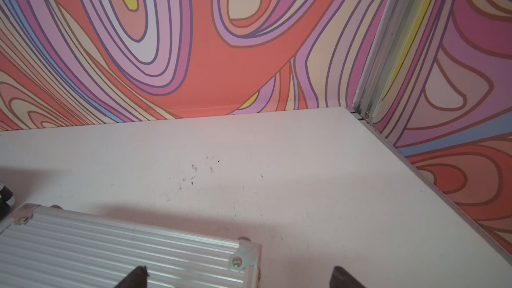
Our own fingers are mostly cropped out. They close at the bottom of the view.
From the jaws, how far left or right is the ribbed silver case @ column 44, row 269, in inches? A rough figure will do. Left by 5 inches.
